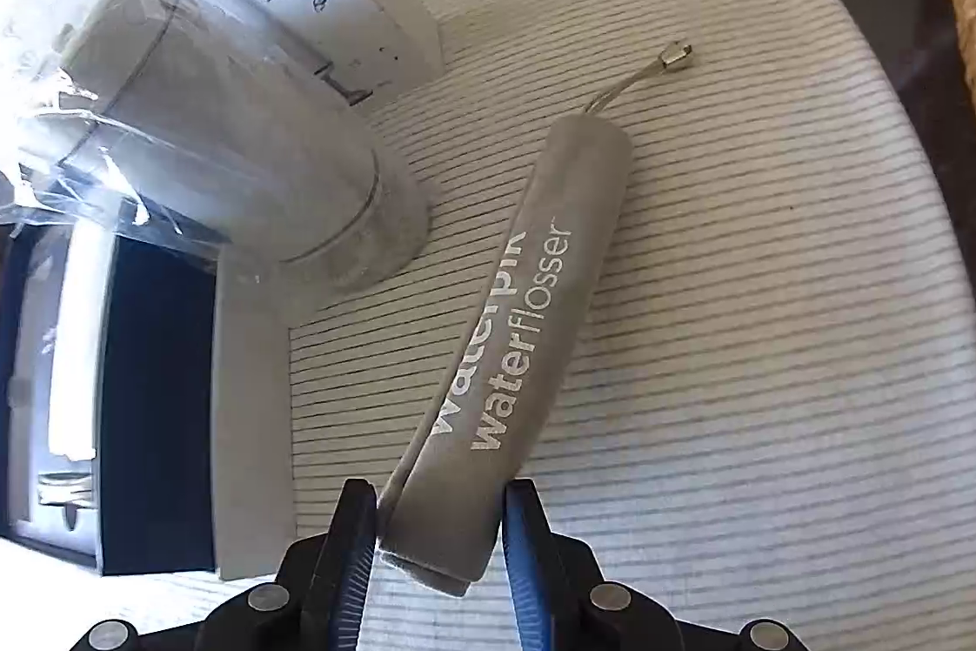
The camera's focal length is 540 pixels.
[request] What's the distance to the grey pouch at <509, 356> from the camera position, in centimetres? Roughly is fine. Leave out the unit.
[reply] 11
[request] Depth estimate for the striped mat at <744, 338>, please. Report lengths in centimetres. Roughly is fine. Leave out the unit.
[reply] 11
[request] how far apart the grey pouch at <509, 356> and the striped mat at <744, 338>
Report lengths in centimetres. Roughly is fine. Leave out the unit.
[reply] 6
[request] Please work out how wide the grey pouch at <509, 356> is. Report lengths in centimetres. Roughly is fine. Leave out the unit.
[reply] 2
